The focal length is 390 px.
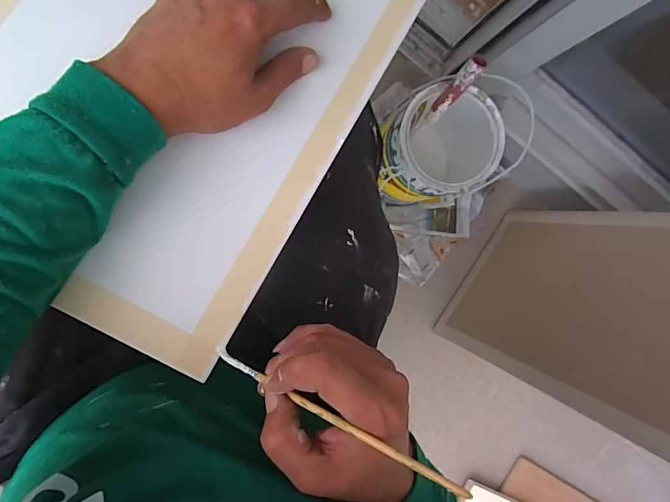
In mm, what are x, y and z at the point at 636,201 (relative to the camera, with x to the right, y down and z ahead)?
(516, -87, 734)

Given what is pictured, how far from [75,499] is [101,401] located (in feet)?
0.283

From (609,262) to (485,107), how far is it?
0.936 feet

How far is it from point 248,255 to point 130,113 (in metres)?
0.123

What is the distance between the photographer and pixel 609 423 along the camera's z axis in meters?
0.475

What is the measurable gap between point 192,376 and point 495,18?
0.713 m

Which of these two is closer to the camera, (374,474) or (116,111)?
(116,111)

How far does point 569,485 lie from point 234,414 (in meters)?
0.933

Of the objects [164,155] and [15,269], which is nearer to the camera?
[15,269]

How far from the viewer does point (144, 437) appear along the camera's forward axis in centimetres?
24.9

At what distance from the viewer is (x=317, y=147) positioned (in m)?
0.305

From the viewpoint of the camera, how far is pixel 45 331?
30.5 centimetres

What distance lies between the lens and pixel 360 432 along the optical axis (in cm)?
22.3

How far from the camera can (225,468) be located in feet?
0.811

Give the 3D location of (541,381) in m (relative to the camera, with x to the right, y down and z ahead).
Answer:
(0.280, 0.179, 0.570)

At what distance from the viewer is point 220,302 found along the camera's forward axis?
0.911 ft

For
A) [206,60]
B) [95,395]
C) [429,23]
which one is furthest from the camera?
[429,23]

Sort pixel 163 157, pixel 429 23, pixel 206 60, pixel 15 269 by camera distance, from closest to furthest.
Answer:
pixel 15 269 < pixel 206 60 < pixel 163 157 < pixel 429 23

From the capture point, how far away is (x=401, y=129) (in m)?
0.606

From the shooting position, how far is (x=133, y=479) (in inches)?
8.90

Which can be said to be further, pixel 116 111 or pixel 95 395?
pixel 95 395

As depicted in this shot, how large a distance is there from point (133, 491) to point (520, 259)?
653 mm

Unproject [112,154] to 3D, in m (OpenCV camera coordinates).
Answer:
(-0.125, -0.054, 0.207)
